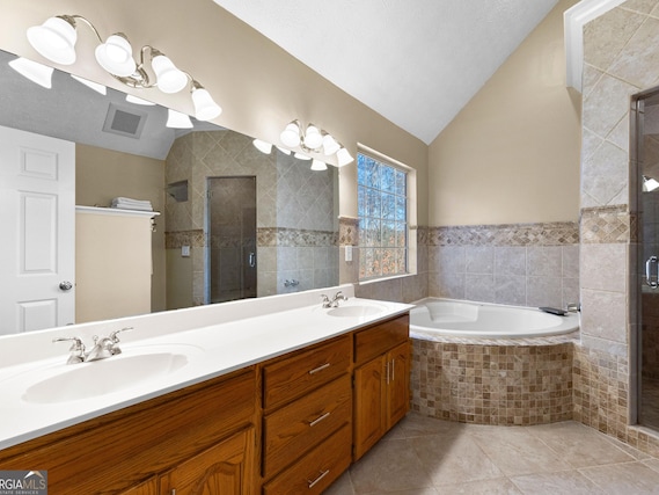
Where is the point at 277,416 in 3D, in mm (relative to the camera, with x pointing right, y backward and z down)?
(-186, -1168, 614)

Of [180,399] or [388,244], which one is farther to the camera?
[388,244]

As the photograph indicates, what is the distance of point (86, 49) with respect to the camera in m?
1.24

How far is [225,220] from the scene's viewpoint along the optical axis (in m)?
1.71

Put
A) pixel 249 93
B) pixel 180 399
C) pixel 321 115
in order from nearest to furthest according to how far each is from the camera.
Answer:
pixel 180 399 < pixel 249 93 < pixel 321 115

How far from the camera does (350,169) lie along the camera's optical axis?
2498 millimetres

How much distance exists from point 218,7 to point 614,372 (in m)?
2.99

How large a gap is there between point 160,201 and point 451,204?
2840 mm

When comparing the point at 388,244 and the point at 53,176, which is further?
the point at 388,244

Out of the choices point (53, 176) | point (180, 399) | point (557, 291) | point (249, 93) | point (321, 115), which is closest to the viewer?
point (180, 399)

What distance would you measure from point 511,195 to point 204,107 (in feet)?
9.18

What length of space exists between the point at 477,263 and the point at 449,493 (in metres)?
2.21

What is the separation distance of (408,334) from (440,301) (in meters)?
1.47

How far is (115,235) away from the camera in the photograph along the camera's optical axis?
1.32 m

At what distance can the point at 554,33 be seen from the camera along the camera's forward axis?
9.06ft

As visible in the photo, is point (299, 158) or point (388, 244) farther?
point (388, 244)

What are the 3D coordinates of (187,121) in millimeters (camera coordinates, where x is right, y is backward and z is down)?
(-665, -1529, -593)

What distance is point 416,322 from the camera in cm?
294

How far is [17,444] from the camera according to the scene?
2.17 ft

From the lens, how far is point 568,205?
108 inches

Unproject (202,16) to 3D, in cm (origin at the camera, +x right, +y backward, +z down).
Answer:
(-62, -158, -112)

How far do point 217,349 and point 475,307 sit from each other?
2677mm

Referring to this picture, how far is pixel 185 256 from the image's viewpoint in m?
1.54
